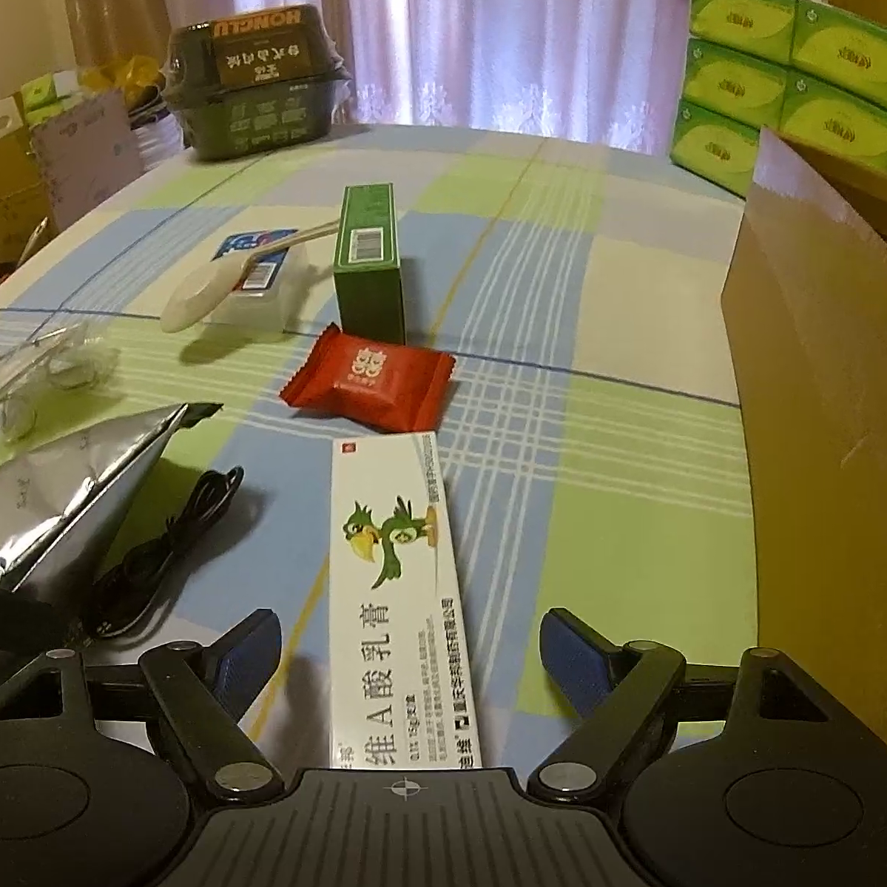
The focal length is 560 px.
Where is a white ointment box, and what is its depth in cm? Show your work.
Location: (398, 580)
Endpoints: (329, 606), (459, 599)
Size in pixels = sqrt((459 - 329)^2 + (606 - 599)^2) = 130 px
Physical size: about 4.3 cm
Depth = focal length * physical size / size in pixels = 560 * 4.3 / 130 = 18.5 cm
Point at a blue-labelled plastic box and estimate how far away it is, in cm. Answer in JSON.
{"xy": [257, 284], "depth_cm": 28.1}
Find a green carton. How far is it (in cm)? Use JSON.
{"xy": [368, 262], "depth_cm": 23.9}
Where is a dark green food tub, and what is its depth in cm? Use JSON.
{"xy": [250, 84], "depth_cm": 45.9}
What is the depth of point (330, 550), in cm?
20.6
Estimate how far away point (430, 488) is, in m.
0.209
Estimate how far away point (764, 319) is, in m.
0.217
